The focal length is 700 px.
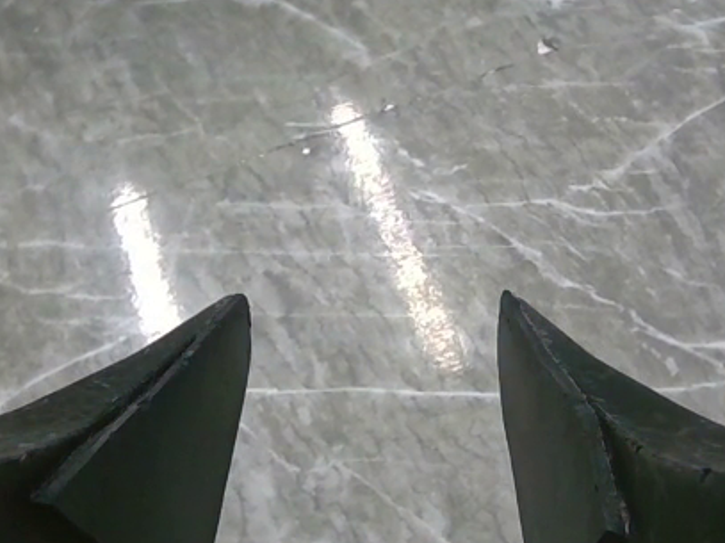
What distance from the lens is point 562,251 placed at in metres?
0.375

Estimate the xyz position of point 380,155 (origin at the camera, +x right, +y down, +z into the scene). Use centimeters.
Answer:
(1.1, -6.8, 40.5)

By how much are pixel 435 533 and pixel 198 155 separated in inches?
9.68

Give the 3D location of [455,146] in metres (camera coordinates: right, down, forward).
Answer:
(0.054, -0.073, 0.402)

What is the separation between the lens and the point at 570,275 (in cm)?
37.0

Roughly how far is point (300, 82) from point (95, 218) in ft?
0.474

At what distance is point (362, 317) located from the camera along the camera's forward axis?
373 mm

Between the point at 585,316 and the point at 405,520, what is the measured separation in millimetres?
137

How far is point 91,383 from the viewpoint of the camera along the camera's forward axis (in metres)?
0.100

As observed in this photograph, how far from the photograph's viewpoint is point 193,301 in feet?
1.264

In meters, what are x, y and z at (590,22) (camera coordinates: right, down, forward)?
(0.143, -0.156, 0.423)

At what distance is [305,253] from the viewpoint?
0.388 metres

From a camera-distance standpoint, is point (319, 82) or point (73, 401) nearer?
point (73, 401)

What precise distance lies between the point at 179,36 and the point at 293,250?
0.559 feet

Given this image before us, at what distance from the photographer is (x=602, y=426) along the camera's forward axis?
0.266 ft

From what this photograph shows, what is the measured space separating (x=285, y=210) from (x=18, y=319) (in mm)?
157

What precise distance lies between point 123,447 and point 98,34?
432mm

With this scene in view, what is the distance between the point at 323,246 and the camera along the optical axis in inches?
15.32

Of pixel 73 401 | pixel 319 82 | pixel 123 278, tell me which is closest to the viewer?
pixel 73 401

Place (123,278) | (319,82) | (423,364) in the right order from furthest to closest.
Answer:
(319,82)
(123,278)
(423,364)

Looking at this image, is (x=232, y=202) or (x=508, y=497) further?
(x=232, y=202)

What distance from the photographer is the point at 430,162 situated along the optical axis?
0.400 m

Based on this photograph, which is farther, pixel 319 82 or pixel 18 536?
pixel 319 82
